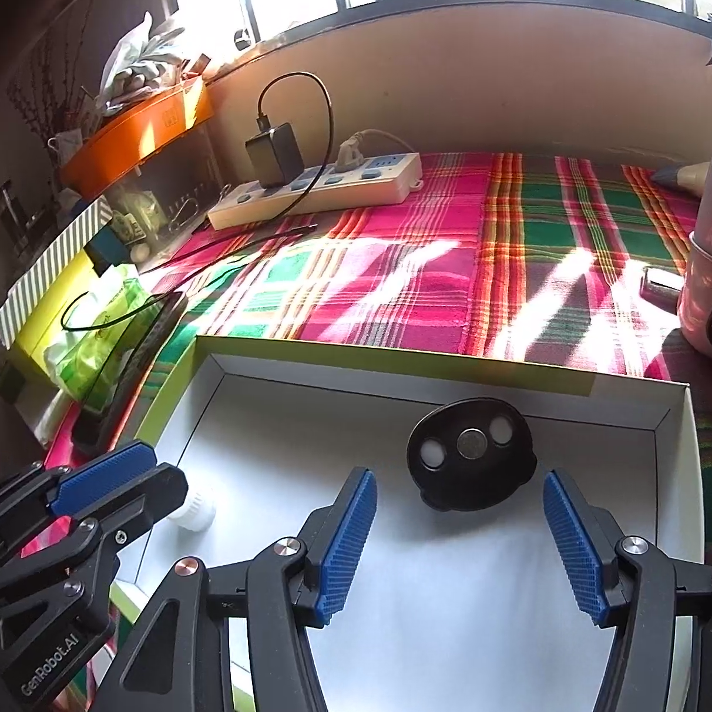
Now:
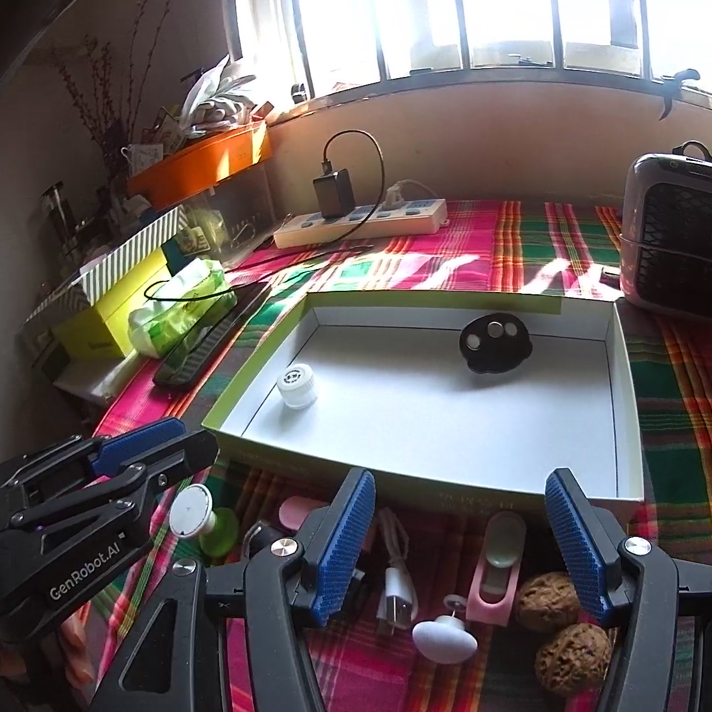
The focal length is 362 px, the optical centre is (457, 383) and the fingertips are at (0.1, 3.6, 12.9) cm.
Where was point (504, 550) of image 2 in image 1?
out of view
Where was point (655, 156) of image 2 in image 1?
out of view
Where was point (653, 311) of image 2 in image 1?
out of view
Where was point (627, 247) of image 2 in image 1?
[698, 257]
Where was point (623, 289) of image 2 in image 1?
[681, 317]
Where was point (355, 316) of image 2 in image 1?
[268, 369]
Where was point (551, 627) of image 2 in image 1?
out of view
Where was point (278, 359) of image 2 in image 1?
[173, 432]
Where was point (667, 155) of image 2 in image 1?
out of view
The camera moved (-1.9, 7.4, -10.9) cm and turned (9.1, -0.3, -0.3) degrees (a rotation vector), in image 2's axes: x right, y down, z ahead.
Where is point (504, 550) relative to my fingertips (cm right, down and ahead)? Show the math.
In image 1: out of view, so can't triangulate
Estimated depth ≈ 13.6 cm
Right of the camera ≈ 2.0 cm
Down from the camera ≈ 6.8 cm
Offset = (right, down, depth) − fingertips = (2.0, 6.8, 13.6) − (0.1, 3.6, 12.9) = (1.9, 3.2, 0.7) cm
Would closing now pinch that exact spot? no
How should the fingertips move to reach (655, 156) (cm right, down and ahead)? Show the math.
In image 1: out of view, so can't triangulate
Estimated depth ≈ 19.4 cm
Right of the camera ≈ 14.3 cm
Down from the camera ≈ -16.4 cm
Offset = (right, down, depth) − fingertips = (14.3, -16.4, 19.4) − (0.1, 3.6, 12.9) = (14.2, -20.0, 6.5) cm
Would closing now pinch that exact spot? no
